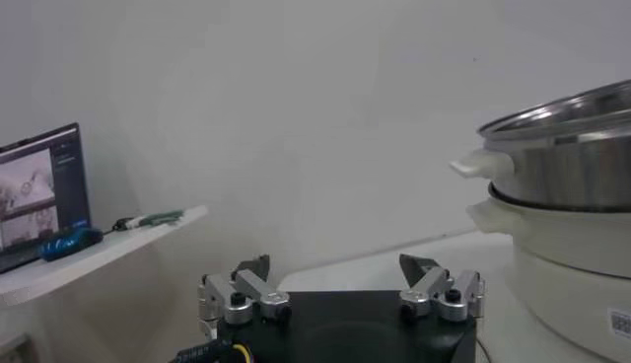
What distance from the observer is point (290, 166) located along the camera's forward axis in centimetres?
71.5

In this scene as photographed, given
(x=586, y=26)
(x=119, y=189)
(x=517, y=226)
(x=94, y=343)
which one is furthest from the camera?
(x=94, y=343)

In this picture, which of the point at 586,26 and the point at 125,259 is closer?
the point at 586,26

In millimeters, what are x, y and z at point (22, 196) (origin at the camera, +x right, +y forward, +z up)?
(-655, 719, -22)

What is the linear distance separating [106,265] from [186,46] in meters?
0.60

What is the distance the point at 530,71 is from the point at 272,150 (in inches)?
20.53

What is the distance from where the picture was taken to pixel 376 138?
66.9cm

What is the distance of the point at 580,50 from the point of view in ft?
1.87

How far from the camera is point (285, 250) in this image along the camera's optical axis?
0.76 metres

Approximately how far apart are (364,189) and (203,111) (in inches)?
15.65

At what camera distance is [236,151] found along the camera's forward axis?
73.3 centimetres

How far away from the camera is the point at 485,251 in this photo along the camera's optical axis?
56.8cm

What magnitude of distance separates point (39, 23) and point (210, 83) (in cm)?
45.5

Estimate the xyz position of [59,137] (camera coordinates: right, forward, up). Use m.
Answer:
(-0.568, 0.715, 0.109)

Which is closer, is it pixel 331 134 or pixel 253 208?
pixel 331 134

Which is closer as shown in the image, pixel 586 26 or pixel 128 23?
pixel 586 26

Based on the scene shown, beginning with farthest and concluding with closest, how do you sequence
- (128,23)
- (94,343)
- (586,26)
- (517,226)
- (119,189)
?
(94,343), (119,189), (128,23), (586,26), (517,226)

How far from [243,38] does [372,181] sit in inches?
15.91

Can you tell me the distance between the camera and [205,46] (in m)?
0.70

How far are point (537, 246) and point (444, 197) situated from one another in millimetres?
375

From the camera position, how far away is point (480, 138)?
630 millimetres

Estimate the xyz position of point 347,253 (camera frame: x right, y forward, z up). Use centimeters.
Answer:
(7.1, 72.9, -14.8)

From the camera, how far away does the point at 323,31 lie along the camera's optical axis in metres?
0.65
